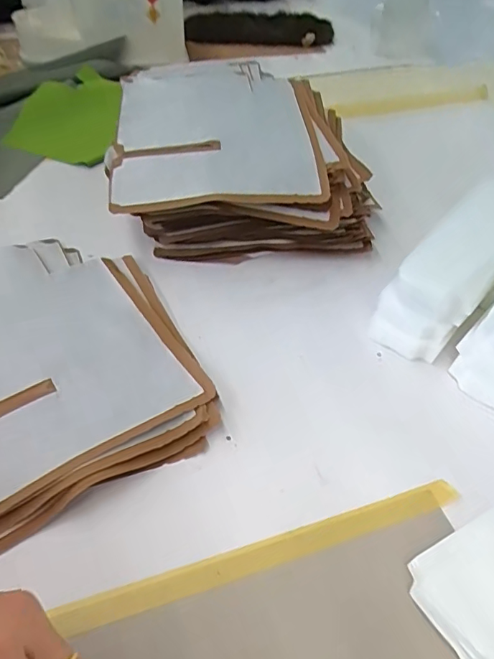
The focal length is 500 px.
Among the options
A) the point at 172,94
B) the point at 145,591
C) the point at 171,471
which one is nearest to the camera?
the point at 145,591

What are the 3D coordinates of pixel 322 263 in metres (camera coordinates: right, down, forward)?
(0.072, -0.063, 0.474)

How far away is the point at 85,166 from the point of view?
561 millimetres

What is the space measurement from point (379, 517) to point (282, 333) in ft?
0.548

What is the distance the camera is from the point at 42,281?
428mm

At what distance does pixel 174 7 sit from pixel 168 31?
32mm

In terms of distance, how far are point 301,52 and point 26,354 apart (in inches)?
28.20

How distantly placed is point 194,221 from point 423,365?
230 millimetres

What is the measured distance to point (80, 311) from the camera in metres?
0.407

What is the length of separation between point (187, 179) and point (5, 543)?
334mm

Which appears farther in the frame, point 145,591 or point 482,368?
point 482,368

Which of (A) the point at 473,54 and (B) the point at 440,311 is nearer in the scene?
(B) the point at 440,311

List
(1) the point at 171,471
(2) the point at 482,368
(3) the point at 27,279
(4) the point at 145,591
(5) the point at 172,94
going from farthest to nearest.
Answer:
(5) the point at 172,94 → (3) the point at 27,279 → (2) the point at 482,368 → (1) the point at 171,471 → (4) the point at 145,591

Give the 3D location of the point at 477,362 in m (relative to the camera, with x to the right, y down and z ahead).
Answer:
(0.170, 0.025, 0.370)

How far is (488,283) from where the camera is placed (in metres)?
0.375

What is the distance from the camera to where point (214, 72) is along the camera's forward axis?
580 mm

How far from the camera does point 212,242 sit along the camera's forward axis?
46.4 centimetres

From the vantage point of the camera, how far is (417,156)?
22.96 inches

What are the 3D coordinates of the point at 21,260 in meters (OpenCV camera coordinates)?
(-0.198, -0.060, 0.442)

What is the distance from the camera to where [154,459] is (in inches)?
12.80

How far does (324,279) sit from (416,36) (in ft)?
2.017

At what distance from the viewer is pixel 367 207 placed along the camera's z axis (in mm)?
496

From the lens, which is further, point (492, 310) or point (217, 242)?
point (217, 242)
